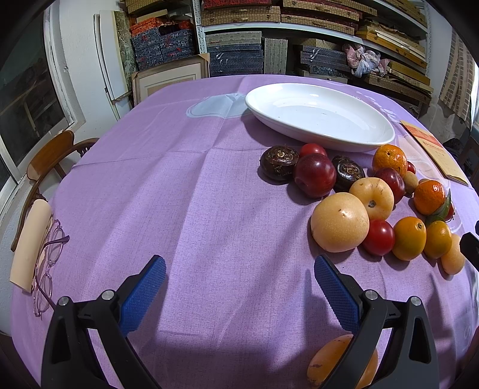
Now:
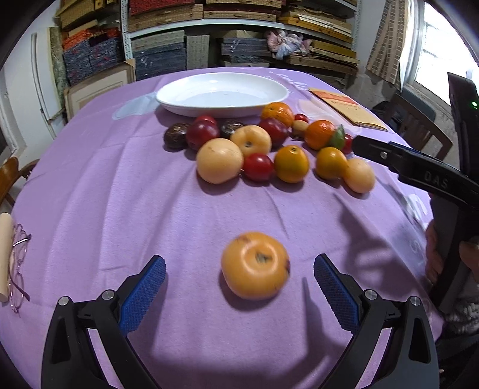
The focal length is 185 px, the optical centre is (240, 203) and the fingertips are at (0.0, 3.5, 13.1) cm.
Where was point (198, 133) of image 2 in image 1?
[313, 173]
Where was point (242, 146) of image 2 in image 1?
[366, 206]
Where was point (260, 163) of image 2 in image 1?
[383, 235]
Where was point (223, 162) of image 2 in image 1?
[351, 233]
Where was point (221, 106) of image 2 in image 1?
[333, 137]
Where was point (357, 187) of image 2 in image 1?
[449, 268]
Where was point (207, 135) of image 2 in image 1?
[324, 179]
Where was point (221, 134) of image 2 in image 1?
[338, 178]
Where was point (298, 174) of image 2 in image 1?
[414, 254]
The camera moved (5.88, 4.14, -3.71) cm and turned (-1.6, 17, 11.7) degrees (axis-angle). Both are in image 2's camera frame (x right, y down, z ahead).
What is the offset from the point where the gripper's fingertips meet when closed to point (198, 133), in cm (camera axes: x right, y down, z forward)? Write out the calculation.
In image 1: (313, 173)
Lens distortion: too large to triangulate
Depth by eye ≈ 19.4 cm
Right of the camera ≈ -4.8 cm
Down from the camera ≈ -7.9 cm
Offset = (right, down, depth) - fingertips = (-4.8, -7.9, 19.4) - (0.0, 3.5, 13.1) = (-4.8, -11.4, 6.3) cm
Would the fingertips close on that exact spot? no
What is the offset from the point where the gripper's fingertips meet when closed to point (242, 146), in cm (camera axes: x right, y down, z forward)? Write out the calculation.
In image 1: (366, 206)
Lens distortion: too large to triangulate
Depth by eye ≈ 19.2 cm
Right of the camera ≈ 0.3 cm
Down from the camera ≈ -6.2 cm
Offset = (right, down, depth) - fingertips = (0.3, -6.2, 19.2) - (0.0, 3.5, 13.1) = (0.3, -9.7, 6.1) cm
Would the fingertips close on that exact spot? no
